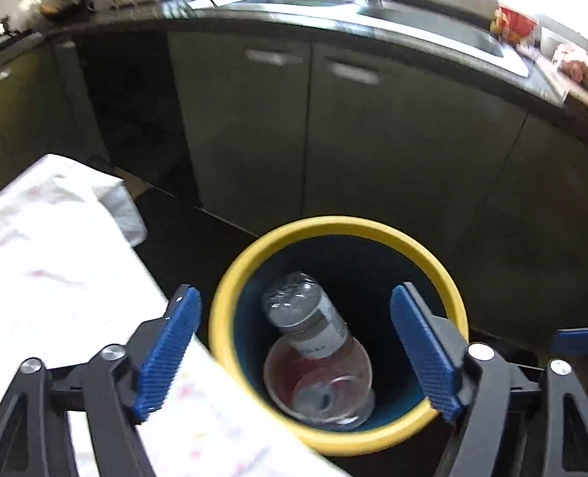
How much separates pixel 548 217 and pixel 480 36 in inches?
19.96

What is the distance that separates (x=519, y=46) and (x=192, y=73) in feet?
2.850

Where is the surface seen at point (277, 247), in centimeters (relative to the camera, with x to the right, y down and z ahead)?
(-1.7, 0.9, 31.5)

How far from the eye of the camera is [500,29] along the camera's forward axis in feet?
1.835

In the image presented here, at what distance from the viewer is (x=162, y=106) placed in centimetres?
80.4

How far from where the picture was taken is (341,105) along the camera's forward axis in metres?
0.550

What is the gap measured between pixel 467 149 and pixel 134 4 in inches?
49.08

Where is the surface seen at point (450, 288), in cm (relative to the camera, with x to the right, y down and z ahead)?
(15.3, 5.2, 27.5)

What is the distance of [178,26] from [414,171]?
63.1cm

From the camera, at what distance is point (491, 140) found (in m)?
0.443

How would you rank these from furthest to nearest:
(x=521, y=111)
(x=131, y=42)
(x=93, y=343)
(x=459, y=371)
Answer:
(x=131, y=42), (x=521, y=111), (x=93, y=343), (x=459, y=371)

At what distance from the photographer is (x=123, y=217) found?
0.449 m

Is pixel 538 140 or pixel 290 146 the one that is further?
pixel 290 146

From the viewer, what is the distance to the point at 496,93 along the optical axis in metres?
0.380

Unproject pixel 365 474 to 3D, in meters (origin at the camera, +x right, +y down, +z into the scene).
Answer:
(0.191, 0.641, 0.639)

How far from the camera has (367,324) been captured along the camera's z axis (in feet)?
1.273

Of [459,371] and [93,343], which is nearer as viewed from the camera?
[459,371]

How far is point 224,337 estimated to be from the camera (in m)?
0.248

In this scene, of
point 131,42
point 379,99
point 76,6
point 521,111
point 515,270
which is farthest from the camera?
point 76,6

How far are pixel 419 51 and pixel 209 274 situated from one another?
2.886 ft

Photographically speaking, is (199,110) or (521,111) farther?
(199,110)

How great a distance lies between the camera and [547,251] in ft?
1.707

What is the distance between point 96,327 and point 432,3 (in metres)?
1.106
